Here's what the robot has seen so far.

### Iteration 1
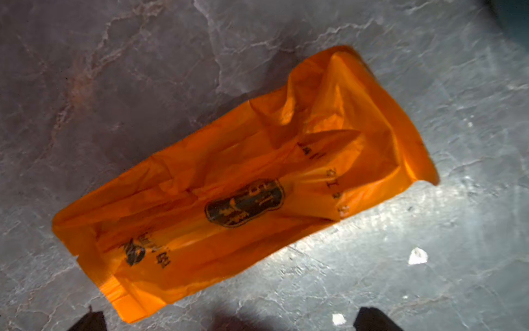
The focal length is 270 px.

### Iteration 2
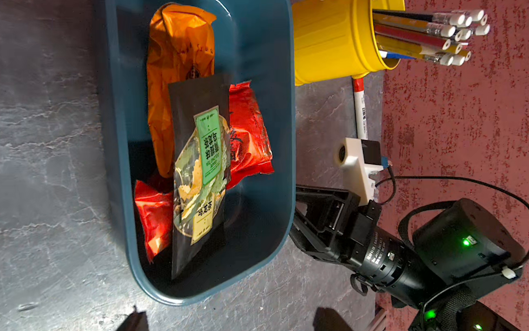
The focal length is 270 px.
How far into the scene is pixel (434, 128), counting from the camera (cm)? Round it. 61
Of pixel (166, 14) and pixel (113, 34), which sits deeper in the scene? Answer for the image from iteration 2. pixel (166, 14)
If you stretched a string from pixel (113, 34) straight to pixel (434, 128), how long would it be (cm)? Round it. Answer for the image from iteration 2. 64
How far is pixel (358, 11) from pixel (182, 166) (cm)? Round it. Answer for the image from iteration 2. 21
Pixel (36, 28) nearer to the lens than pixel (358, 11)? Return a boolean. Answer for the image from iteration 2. true
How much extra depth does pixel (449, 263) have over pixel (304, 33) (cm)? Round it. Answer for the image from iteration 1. 3
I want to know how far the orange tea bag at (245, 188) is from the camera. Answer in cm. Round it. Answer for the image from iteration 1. 10
